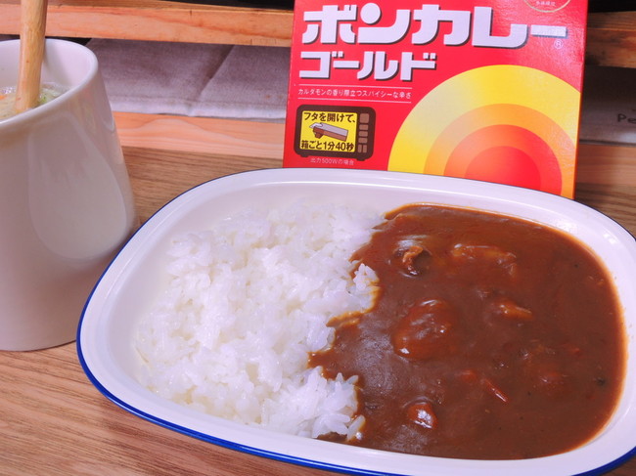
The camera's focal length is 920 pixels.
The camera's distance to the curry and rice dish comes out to 35.8 cm.
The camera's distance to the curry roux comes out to 35.0 cm.
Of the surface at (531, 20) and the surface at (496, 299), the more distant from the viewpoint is the surface at (531, 20).
